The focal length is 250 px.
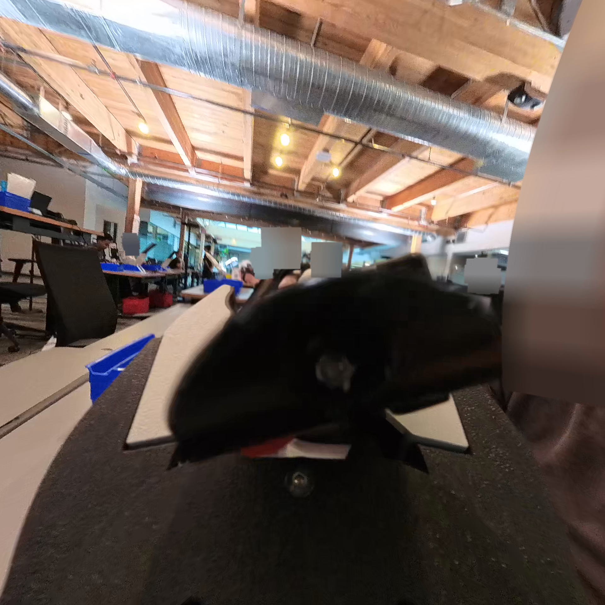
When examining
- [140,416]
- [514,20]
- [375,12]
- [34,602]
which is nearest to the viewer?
[34,602]

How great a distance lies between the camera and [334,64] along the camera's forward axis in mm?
2097

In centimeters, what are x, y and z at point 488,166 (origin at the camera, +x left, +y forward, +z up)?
(-221.2, 301.8, 162.0)

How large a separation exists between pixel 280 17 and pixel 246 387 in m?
3.691

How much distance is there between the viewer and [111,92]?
12.852ft

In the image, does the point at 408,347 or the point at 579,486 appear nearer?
the point at 408,347

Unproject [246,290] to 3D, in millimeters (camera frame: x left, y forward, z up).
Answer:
(611, 2791, 130)

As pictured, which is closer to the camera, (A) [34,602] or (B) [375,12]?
(A) [34,602]

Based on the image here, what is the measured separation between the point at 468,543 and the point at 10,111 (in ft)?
21.612

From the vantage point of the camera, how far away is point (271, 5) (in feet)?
7.785

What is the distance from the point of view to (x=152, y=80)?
321.4 cm

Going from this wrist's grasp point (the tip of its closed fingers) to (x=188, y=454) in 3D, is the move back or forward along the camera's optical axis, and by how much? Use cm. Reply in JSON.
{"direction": "back", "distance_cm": 8.4}

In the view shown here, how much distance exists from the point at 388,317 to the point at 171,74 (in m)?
4.892

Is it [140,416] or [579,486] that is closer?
[140,416]

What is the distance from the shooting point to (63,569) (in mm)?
41

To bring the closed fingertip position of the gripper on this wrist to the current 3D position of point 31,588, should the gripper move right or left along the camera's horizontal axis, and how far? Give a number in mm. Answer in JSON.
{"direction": "left", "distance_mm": 41}

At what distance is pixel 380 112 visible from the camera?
7.749 feet

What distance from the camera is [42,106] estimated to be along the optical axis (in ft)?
11.078

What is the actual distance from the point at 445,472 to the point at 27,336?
12.453 ft

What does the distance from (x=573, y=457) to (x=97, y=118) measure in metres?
6.190

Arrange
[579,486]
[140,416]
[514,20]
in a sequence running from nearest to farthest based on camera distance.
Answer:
[140,416], [579,486], [514,20]

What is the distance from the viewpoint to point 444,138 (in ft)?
8.526

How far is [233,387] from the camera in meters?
0.055

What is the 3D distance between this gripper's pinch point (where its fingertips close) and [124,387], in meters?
0.093

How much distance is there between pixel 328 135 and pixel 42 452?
3846 mm

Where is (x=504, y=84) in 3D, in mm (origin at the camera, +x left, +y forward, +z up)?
(-1759, 2212, 1902)

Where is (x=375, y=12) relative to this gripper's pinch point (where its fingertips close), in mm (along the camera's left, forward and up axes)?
(-513, 1629, 2016)
